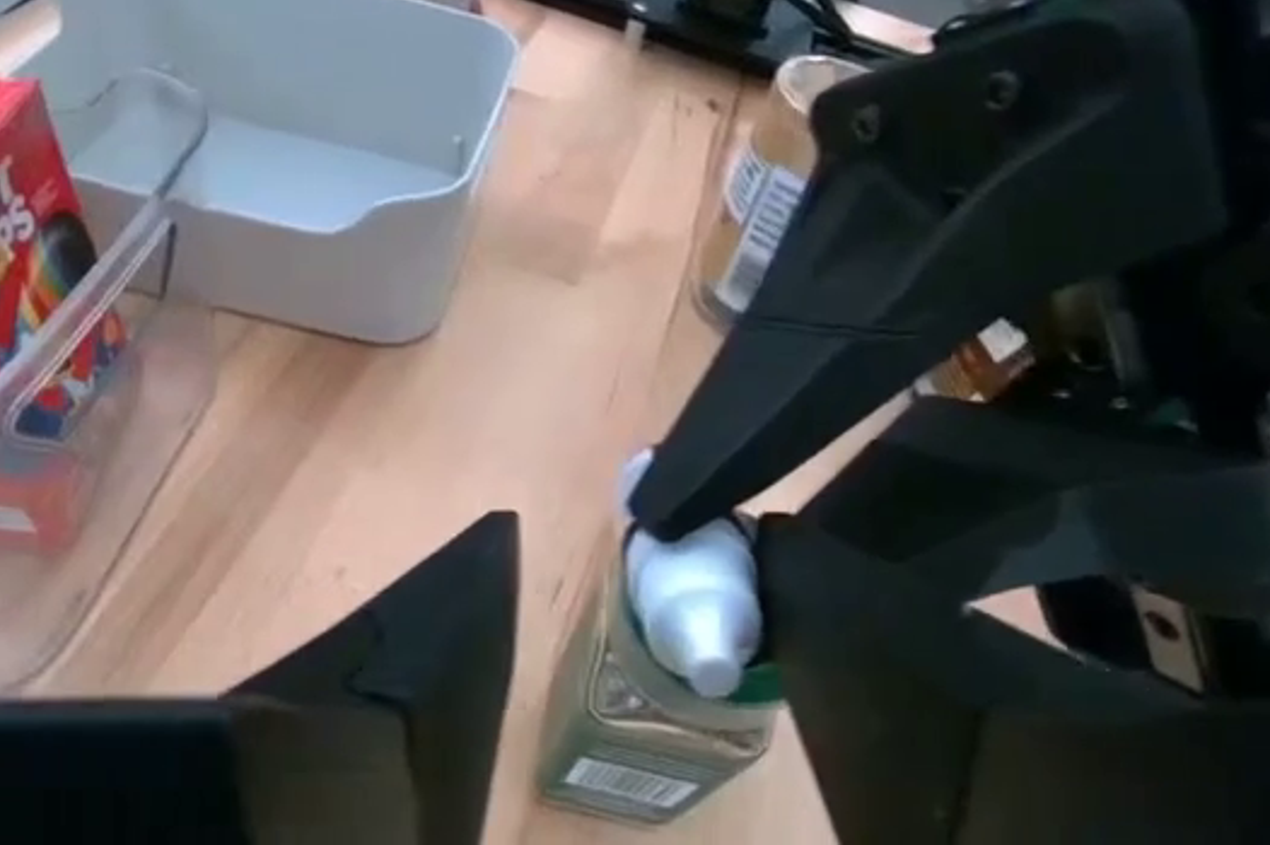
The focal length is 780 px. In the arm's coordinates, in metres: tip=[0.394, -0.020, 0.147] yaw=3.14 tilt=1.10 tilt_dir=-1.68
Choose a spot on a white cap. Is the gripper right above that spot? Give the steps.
White cap: pixel (691, 609)
Where the gripper would land: (643, 553)
Error right in the image ≈ 0.003 m
Error up in the image ≈ -0.013 m
Image right, in the arm's axes = (cos(yaw), sin(yaw)) = (cos(3.14), sin(3.14)) = (-1.000, 0.002)
Image up, in the arm's axes = (-sin(yaw), cos(yaw)) = (-0.002, -1.000)
Move = error right × image right + error up × image up = 0.003 × (-1.000, 0.002) + (-0.013) × (-0.002, -1.000) = (-0.003, 0.013) m
Goal = tip + move = (0.394, -0.020) + (-0.003, 0.013) = (0.391, -0.007) m
Distance to move = √((-0.003)² + 0.013²) = 0.013 m
Lined up (within 0.02 m)? 0.013 < 0.02, so yes
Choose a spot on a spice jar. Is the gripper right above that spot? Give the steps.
Spice jar: pixel (643, 725)
Where the gripper would land: (643, 553)
Error right in the image ≈ 0.020 m
Error up in the image ≈ 0.003 m
Image right, in the arm's axes = (cos(yaw), sin(yaw)) = (cos(3.14), sin(3.14)) = (-1.000, 0.002)
Image up, in the arm's axes = (-sin(yaw), cos(yaw)) = (-0.002, -1.000)
Move = error right × image right + error up × image up = 0.020 × (-1.000, 0.002) + 0.003 × (-0.002, -1.000) = (-0.020, -0.003) m
Goal = tip + move = (0.394, -0.020) + (-0.020, -0.003) = (0.374, -0.023) m
Distance to move = √((-0.020)² + (-0.003)²) = 0.02022 m
Lined up (within 0.02 m)? 0.02022 ≥ 0.02, so no
